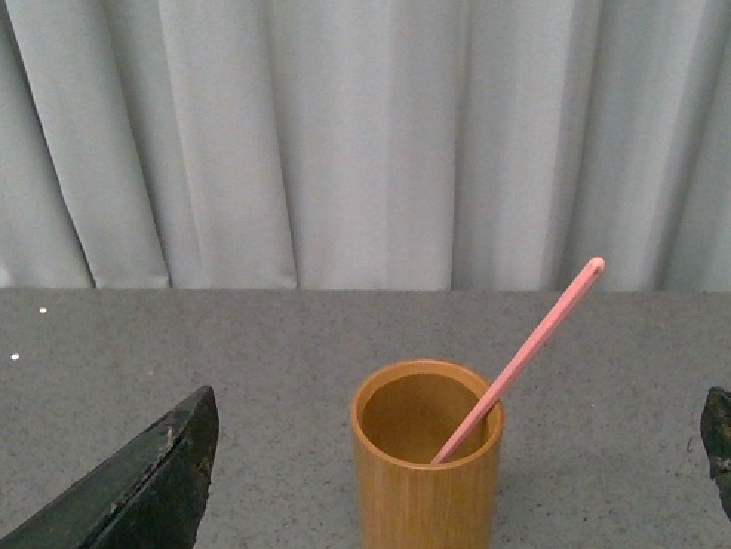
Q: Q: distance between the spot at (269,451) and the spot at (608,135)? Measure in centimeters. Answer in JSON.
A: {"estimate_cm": 45.3}
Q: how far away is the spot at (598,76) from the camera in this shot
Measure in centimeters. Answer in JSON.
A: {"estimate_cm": 57.4}
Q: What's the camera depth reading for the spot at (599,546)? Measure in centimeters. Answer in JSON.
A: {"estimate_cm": 37.5}
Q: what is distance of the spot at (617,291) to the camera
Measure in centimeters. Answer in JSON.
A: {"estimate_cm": 65.9}
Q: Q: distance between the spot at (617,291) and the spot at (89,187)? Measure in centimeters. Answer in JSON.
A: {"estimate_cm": 57.1}
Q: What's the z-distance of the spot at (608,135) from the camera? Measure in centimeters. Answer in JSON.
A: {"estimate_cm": 59.8}
